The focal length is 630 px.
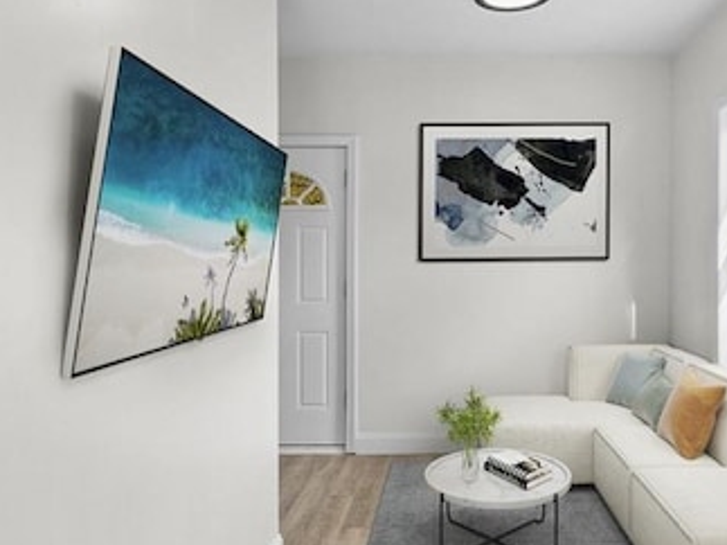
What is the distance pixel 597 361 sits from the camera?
146 inches

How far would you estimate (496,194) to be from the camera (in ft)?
13.0

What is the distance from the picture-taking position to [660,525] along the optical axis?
7.04ft

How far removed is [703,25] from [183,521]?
136 inches

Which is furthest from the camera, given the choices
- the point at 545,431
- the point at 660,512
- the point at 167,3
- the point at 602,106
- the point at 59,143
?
the point at 602,106

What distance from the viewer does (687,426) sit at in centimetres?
266

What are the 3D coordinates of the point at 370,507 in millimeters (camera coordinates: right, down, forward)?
(63, 1193, 3269)

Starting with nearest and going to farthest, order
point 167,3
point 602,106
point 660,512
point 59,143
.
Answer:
1. point 59,143
2. point 167,3
3. point 660,512
4. point 602,106

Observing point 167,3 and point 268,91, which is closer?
point 167,3

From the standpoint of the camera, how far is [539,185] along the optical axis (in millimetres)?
3925

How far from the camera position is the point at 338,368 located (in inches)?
167

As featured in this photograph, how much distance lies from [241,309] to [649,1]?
2.51m

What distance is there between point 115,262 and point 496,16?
2.68m

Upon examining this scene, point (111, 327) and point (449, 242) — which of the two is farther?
point (449, 242)

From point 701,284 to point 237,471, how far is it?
2.66 meters

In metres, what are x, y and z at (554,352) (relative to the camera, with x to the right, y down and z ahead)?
(1.27, 0.52, 3.97)

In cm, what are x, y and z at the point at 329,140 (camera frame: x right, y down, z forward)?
(-19, -86, 413)

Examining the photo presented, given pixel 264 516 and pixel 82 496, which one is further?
pixel 264 516

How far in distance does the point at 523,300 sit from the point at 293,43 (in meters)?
2.16

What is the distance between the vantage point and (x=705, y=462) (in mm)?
2571

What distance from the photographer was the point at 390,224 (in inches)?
162

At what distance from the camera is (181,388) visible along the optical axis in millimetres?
1792

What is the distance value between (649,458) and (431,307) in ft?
5.77
